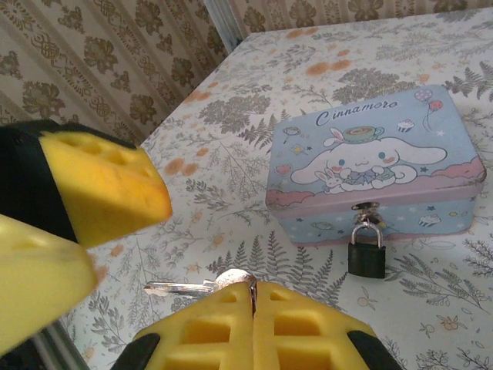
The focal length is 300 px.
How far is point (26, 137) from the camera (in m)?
0.13
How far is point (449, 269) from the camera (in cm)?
25.3
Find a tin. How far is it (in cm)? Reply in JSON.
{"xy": [393, 158], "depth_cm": 25.8}
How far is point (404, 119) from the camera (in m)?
0.28
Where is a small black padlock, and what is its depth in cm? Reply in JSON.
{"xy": [365, 257], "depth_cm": 26.5}
